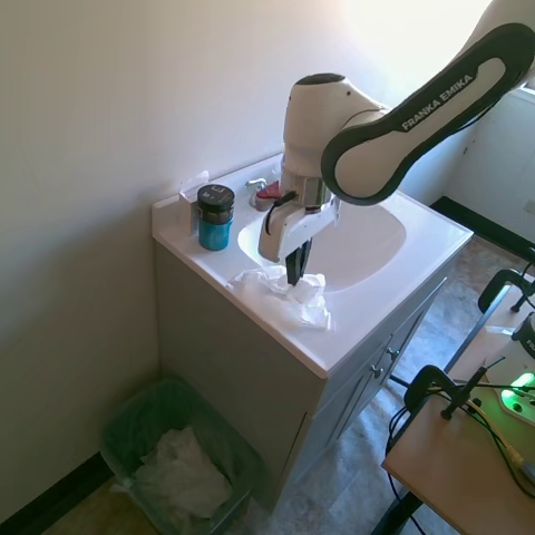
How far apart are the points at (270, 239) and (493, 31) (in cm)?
36.0
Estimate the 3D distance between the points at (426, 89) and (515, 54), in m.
0.09
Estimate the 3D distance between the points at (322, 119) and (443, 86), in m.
0.17
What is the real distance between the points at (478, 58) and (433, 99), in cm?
5.5
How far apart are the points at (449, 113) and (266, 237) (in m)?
0.29
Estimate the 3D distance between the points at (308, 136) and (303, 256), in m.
0.22
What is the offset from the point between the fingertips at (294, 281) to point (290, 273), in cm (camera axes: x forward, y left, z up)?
-1.9, 0.9, 1.4
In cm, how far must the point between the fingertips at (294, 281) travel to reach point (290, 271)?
3.0
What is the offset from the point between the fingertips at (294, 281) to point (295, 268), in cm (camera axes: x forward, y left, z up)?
-3.7, 0.1, 2.4
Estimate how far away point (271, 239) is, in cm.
65.1
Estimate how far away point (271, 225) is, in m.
0.64
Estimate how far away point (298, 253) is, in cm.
73.6
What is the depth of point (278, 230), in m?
0.64
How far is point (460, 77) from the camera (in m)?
0.46
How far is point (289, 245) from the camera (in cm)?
68.1
